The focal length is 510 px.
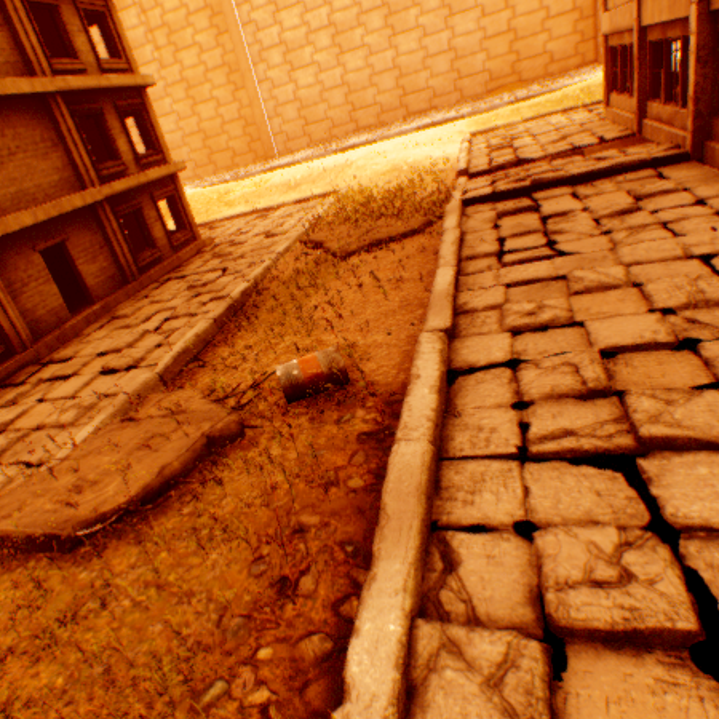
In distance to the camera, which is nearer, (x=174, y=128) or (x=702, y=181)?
(x=702, y=181)

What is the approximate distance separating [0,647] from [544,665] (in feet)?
12.7

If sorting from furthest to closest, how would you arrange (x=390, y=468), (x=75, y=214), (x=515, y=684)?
(x=75, y=214) → (x=390, y=468) → (x=515, y=684)

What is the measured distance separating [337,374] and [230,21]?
4219 centimetres

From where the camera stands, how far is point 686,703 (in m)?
2.77

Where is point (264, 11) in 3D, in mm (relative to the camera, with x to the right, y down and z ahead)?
(-7288, -26143, 38024)

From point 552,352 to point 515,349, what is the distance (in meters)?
0.43

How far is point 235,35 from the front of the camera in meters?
38.9

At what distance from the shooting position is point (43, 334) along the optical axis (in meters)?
13.1

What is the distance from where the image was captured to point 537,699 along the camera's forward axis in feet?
9.33

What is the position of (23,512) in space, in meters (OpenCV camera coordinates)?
(-3.78, 1.71, 5.39)

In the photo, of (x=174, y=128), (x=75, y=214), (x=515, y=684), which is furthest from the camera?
(x=174, y=128)

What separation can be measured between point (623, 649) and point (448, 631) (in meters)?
0.97

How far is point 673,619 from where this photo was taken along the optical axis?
302 cm

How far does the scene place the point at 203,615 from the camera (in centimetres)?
356

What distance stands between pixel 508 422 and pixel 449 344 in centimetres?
195

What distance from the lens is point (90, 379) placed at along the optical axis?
1020 centimetres

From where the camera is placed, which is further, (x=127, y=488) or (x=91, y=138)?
(x=91, y=138)

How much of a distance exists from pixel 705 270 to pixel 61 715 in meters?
8.16

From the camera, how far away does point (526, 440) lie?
15.9 feet

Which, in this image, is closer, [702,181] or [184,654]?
[184,654]

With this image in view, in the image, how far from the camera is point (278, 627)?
342cm

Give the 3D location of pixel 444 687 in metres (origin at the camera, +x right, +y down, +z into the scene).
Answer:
(0.47, 1.86, 2.95)
